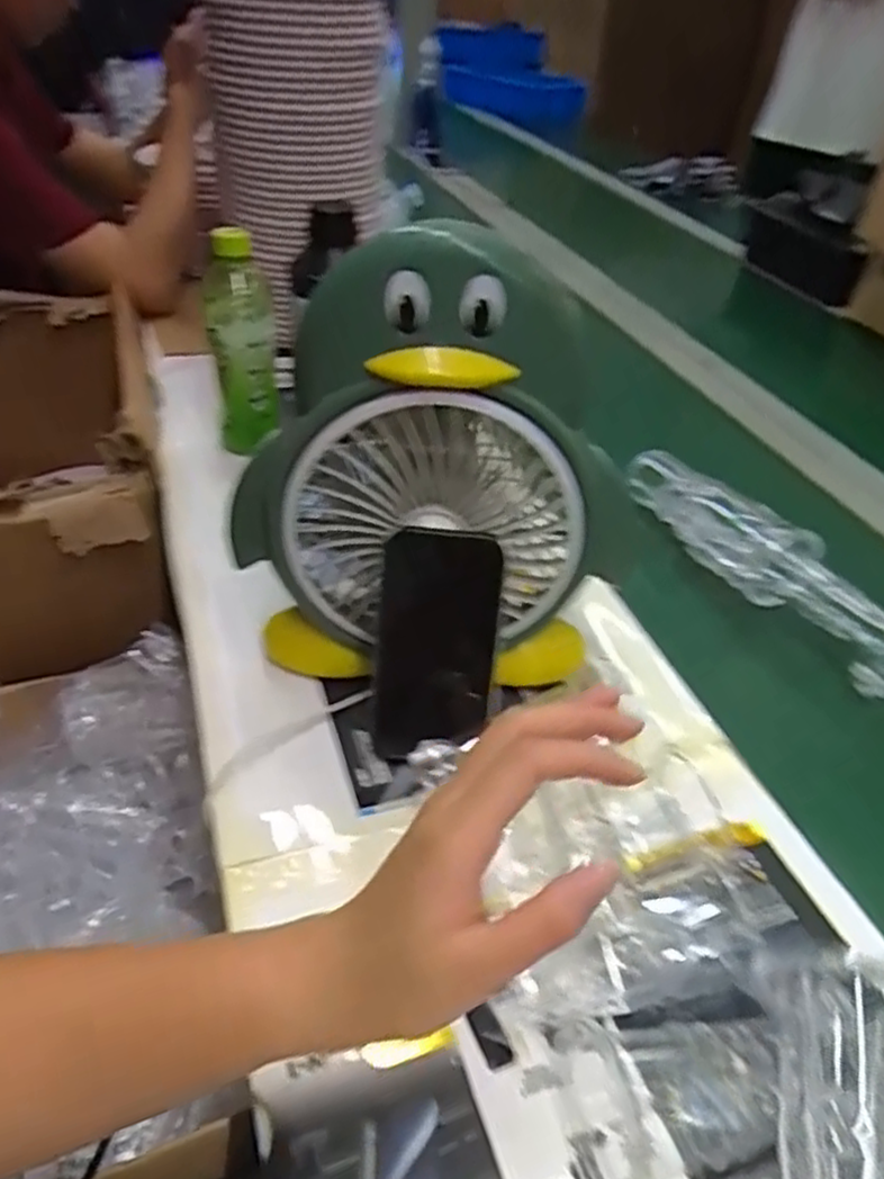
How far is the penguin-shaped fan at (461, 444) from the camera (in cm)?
50.7
